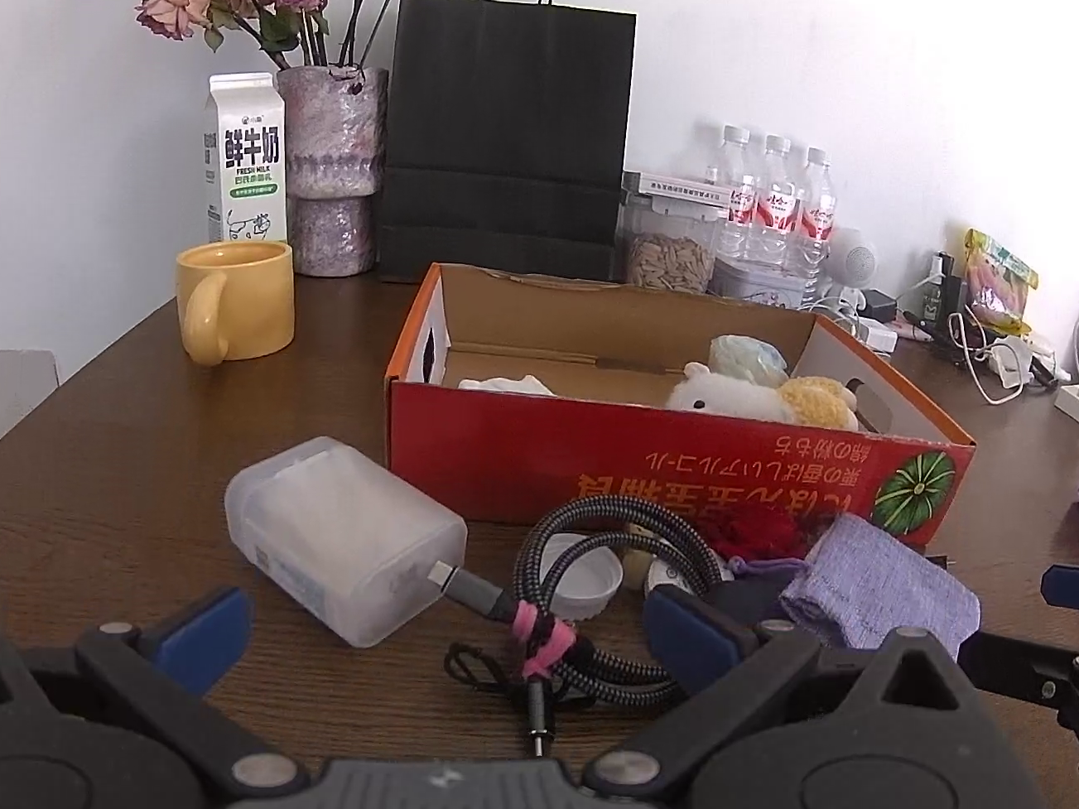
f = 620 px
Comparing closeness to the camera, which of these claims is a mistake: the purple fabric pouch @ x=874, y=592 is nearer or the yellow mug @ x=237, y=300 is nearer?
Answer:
The yellow mug is nearer
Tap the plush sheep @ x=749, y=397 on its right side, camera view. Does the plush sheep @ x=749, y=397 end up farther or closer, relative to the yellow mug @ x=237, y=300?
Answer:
Closer
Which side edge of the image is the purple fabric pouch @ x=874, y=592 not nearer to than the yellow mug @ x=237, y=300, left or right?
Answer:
Left
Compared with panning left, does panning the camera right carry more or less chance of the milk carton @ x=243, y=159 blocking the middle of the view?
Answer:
Less
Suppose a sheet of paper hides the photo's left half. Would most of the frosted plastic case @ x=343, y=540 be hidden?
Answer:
Yes
